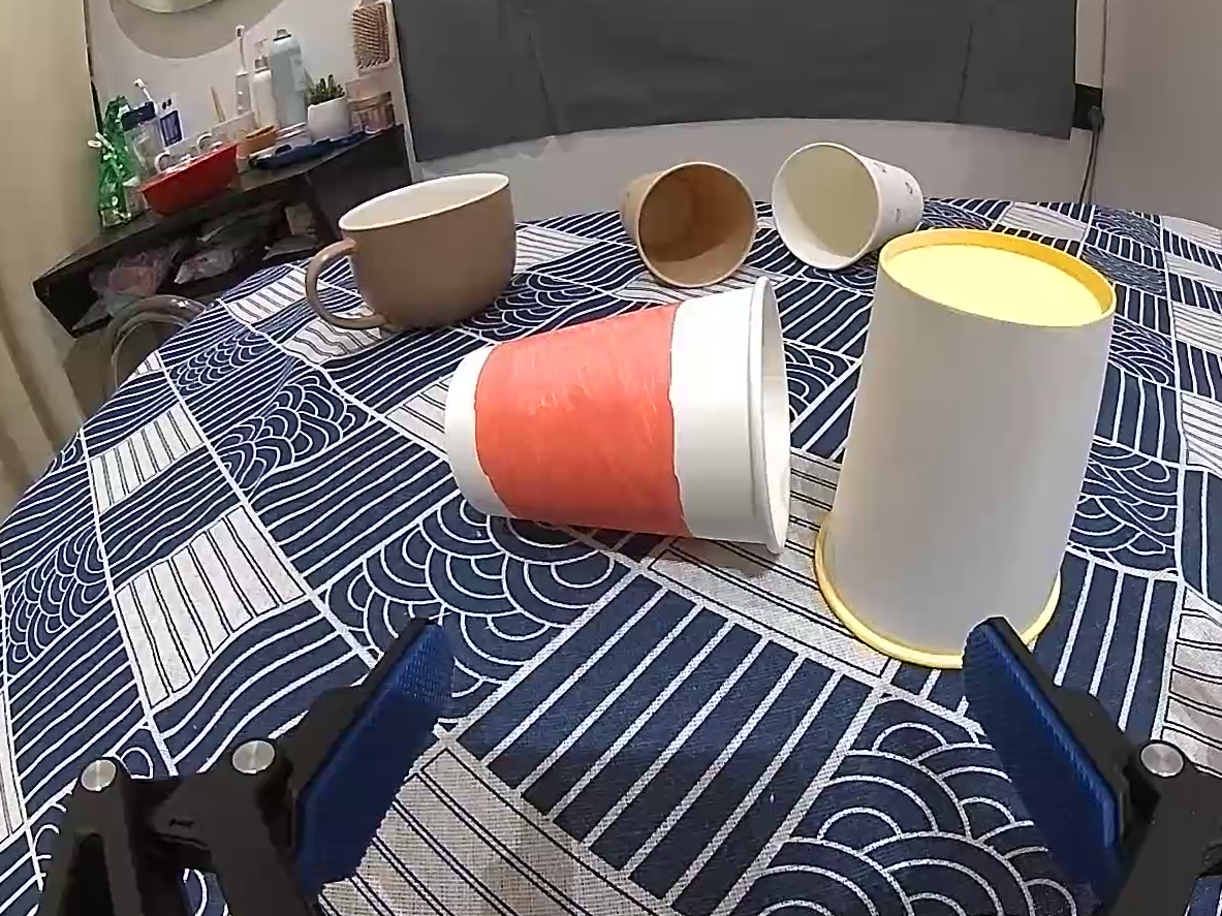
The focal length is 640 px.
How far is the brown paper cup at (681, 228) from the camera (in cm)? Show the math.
Physical size: about 7.1 cm
Edge pixels: (635, 244), (754, 205)
Size in pixels = sqrt((754 - 635)^2 + (244 - 205)^2) = 125 px
Depth = focal length * physical size / size in pixels = 640 * 7.1 / 125 = 36.4 cm
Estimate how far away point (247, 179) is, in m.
0.673
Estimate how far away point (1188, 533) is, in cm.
17.5
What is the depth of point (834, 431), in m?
0.231
